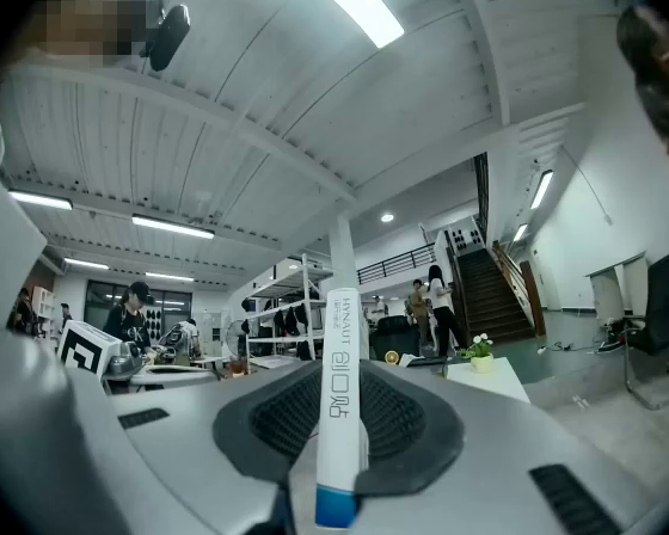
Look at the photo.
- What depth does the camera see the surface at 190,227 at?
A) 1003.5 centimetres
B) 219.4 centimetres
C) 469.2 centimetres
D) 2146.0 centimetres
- B
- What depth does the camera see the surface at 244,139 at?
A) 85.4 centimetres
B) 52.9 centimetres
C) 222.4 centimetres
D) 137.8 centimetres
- D
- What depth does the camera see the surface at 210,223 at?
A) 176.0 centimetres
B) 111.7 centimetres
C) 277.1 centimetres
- C
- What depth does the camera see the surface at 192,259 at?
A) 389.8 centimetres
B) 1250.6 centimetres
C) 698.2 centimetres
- A
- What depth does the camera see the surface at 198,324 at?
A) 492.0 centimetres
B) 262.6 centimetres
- A
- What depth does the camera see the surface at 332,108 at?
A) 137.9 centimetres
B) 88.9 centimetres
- A
